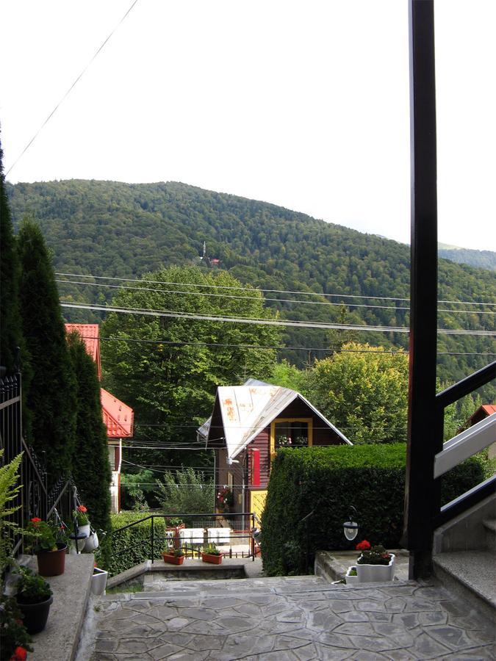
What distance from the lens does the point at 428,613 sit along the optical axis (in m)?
2.77

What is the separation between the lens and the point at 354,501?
20.6 ft

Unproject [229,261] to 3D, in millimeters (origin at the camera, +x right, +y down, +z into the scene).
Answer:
(-1105, -4134, 36312)

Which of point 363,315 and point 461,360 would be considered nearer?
point 461,360

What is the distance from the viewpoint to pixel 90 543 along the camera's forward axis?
15.3ft

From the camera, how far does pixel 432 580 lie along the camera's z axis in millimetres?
3143

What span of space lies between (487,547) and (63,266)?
28.4 meters

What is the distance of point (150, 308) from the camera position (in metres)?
26.9

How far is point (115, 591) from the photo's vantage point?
7262 millimetres

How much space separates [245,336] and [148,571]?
2029 centimetres

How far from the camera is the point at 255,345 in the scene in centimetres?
2802

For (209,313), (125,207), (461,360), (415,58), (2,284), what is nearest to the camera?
(415,58)

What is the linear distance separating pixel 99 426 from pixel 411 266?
4675 millimetres

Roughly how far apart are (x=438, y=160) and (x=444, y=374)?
1617 cm

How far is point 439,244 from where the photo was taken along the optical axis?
318 cm

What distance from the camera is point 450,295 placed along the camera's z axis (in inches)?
810

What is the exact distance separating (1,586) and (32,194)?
34.1m

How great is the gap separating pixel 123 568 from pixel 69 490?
6.28m

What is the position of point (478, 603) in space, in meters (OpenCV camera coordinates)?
(1.04, 1.23, 2.72)

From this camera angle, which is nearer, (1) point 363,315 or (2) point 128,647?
(2) point 128,647

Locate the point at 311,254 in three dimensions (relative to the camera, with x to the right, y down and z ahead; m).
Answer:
(3.62, -4.36, 34.59)

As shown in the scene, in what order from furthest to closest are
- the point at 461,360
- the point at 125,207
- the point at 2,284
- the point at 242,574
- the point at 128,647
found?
the point at 125,207 → the point at 461,360 → the point at 242,574 → the point at 2,284 → the point at 128,647

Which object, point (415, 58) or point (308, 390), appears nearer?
point (415, 58)
